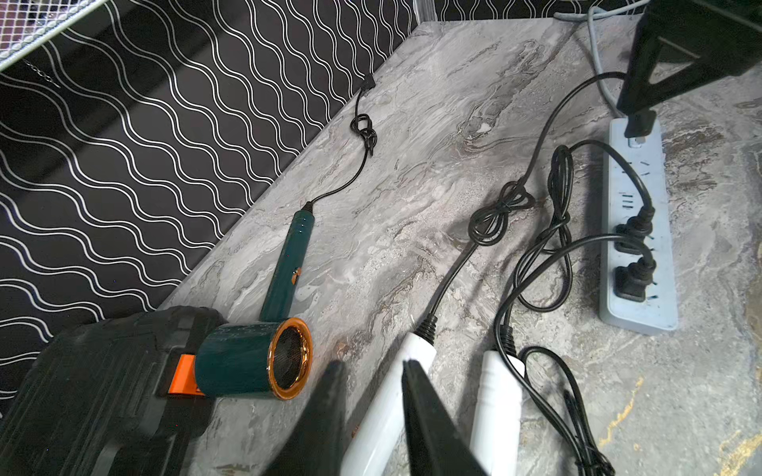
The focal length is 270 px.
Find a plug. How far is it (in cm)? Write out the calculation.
Location: (633, 276)
Endpoints: (628, 299), (637, 261)
Apparent size = √((637 - 628)² + (299 - 261)²) = 39 px
True size ≈ 3.2 cm
Distance from the camera = focal length · true size / apparent size = 270 · 3.2 / 39 = 22.2 cm
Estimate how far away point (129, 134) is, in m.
0.382
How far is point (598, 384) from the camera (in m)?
0.225
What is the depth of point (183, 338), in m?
0.305
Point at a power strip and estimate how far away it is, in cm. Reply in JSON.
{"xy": [649, 318], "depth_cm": 21.4}
